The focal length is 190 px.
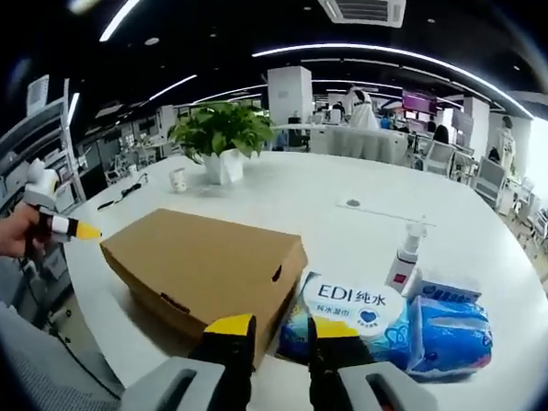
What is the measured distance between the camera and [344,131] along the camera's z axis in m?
1.063

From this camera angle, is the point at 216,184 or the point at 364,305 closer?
the point at 364,305

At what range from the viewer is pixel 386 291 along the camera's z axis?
0.170 meters

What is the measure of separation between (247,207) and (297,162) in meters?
0.497

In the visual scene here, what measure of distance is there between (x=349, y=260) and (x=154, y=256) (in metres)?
0.301

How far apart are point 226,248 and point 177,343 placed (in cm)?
15.3

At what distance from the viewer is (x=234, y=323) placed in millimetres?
89

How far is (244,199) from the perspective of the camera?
56.8 centimetres

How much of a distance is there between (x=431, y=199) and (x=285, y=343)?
0.664 meters

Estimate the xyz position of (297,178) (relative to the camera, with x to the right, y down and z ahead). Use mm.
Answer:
(85, -98, 703)

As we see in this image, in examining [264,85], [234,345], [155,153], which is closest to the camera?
[234,345]

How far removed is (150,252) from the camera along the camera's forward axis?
20.0 cm

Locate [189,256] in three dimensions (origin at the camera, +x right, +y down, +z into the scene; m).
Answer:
(-0.092, 0.054, 0.191)

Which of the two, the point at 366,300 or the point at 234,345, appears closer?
the point at 234,345

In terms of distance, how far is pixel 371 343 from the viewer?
0.414 feet

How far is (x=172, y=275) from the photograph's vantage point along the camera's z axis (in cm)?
16.5

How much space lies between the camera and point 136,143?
4.526m

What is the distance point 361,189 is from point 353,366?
23.81 inches

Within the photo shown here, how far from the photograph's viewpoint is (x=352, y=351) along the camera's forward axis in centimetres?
6.2

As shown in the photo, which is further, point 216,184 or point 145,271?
point 216,184

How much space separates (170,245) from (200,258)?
5.7 centimetres

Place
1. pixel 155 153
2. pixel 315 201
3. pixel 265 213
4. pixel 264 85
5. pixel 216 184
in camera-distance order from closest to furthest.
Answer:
pixel 265 213
pixel 315 201
pixel 216 184
pixel 155 153
pixel 264 85

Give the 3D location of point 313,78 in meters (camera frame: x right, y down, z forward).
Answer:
(1.268, -4.295, 5.399)
